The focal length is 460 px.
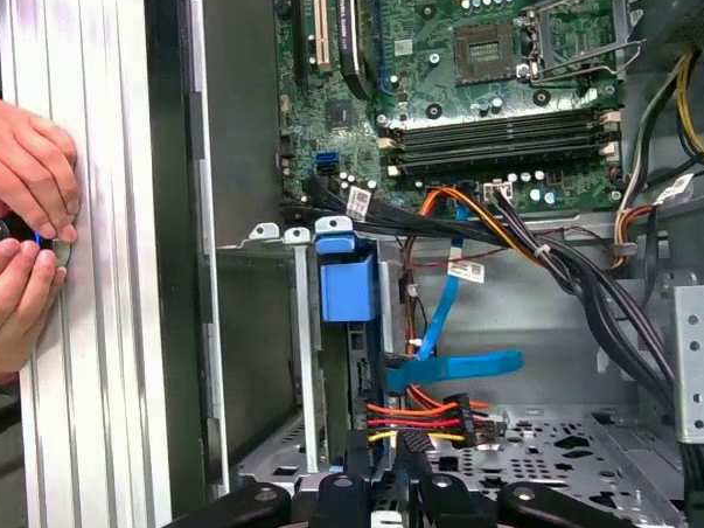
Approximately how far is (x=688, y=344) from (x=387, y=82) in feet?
0.853

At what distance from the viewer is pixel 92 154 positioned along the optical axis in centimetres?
43.5

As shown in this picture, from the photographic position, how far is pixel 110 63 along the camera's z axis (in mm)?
432

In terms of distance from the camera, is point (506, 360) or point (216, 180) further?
point (216, 180)

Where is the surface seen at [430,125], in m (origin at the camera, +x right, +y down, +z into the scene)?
(0.058, -0.102, 0.344)

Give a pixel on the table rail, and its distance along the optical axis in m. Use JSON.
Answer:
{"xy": [93, 278], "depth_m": 0.431}

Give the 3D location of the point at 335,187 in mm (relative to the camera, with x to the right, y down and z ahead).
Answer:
(-12, -56, 343)

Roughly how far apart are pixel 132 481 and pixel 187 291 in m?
0.305

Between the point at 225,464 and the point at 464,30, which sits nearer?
the point at 225,464

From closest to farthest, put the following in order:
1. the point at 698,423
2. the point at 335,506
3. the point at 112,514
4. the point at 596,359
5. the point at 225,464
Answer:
the point at 335,506 < the point at 698,423 < the point at 225,464 < the point at 596,359 < the point at 112,514

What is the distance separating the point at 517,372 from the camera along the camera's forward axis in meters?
0.345

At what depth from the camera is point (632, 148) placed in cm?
31.8

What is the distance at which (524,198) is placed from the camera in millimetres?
327

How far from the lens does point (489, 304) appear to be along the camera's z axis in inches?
13.82

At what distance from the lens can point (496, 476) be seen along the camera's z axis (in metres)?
0.251

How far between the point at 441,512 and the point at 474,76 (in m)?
0.312

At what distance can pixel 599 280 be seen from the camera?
0.255m

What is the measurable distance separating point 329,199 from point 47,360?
344 millimetres
